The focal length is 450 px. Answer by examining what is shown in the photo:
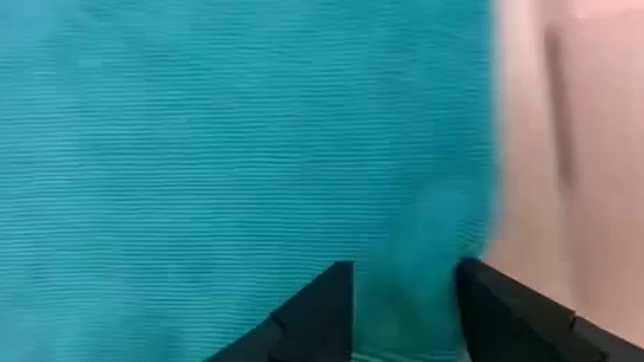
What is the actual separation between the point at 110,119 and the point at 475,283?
102 mm

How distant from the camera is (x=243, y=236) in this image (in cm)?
11.9

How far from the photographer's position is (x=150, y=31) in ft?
0.409

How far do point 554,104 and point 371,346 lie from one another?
0.076 m

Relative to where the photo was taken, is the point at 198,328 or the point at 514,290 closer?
the point at 514,290

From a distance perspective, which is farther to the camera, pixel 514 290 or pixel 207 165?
pixel 207 165

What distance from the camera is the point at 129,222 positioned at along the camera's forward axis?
0.414ft

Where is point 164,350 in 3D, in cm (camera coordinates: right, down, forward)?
(-4.2, 4.6, 12.4)

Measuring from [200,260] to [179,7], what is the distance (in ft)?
0.217

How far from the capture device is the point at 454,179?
0.357 ft

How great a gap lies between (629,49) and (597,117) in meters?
0.018

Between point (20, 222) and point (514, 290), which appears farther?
point (20, 222)

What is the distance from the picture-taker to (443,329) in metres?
0.107

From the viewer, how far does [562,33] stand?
0.351ft

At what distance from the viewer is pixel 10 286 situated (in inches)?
5.21

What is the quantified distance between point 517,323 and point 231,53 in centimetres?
9.4

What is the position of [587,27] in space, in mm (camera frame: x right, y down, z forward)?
(66, -38, 106)

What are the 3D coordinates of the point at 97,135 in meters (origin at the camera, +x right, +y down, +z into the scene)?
(-0.059, -0.012, 0.127)

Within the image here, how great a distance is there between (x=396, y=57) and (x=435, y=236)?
4.6 centimetres

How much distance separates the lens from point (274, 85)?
0.388 ft

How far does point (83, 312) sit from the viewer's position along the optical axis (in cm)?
12.8
